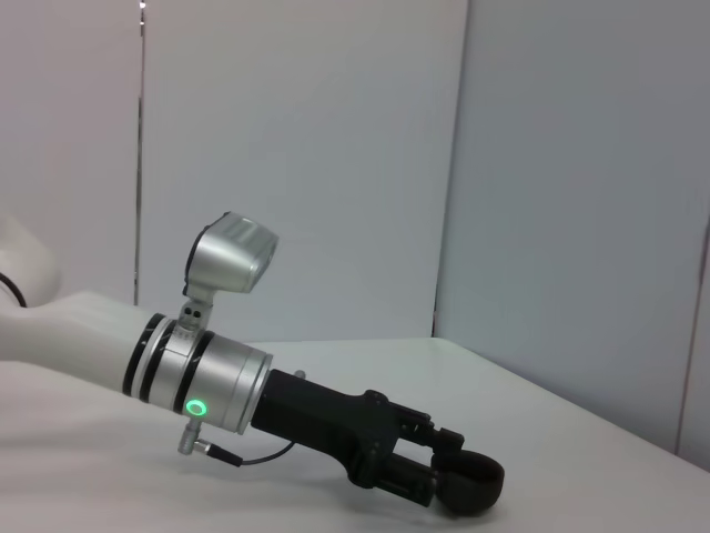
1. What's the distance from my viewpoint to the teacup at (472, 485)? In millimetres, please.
444 millimetres
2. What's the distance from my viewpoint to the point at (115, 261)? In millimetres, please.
760 millimetres
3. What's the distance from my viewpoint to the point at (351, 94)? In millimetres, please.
832 millimetres
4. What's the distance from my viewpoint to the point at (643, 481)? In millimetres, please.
542 millimetres
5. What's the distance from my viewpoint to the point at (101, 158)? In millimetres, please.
731 millimetres
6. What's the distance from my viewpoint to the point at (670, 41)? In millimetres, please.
623 millimetres
